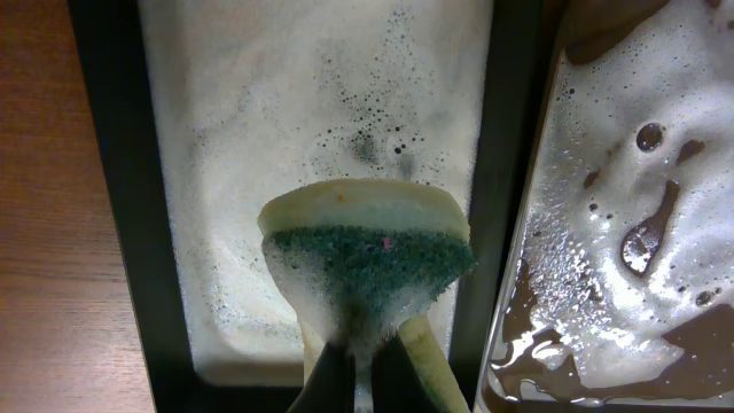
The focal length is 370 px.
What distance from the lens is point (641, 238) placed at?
0.230 meters

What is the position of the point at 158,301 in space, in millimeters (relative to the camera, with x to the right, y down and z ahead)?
(-119, 53, 211)

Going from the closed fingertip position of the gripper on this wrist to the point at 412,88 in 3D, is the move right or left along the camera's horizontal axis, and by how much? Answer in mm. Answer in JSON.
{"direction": "right", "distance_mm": 25}

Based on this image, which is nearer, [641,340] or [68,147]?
[68,147]

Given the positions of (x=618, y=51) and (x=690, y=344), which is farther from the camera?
(x=690, y=344)

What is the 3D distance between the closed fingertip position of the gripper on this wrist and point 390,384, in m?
0.033

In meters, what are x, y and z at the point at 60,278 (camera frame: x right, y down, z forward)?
(-0.192, 0.044, 0.231)

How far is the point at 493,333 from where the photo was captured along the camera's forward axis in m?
0.250

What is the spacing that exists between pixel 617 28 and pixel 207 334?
0.973ft

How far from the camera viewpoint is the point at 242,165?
0.207m

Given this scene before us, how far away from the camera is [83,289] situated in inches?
9.20

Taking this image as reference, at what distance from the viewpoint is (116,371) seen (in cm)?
25.5

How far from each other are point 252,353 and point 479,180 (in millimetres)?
185

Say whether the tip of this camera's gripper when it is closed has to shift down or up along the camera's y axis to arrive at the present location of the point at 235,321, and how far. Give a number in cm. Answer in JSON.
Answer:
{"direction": "down", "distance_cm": 4.0}

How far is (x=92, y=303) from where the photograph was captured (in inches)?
9.33

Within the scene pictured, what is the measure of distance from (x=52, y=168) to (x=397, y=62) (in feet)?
0.659

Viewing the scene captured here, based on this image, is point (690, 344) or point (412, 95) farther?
point (690, 344)

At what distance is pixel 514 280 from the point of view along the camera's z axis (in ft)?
0.779

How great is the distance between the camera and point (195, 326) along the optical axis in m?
0.240

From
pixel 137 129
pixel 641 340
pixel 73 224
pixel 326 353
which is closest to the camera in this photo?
pixel 326 353

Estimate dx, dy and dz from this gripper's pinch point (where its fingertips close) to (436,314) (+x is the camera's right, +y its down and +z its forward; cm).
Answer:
(4.6, 3.7, 14.9)

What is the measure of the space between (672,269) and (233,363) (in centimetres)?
29.6

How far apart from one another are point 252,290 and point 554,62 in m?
0.216

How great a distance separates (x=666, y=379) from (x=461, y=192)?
219 mm

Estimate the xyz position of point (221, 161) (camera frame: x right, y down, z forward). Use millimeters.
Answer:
(-81, -26, 206)

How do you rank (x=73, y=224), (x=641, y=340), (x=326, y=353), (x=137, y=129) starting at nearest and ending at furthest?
(x=326, y=353) → (x=137, y=129) → (x=73, y=224) → (x=641, y=340)

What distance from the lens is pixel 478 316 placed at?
224 mm
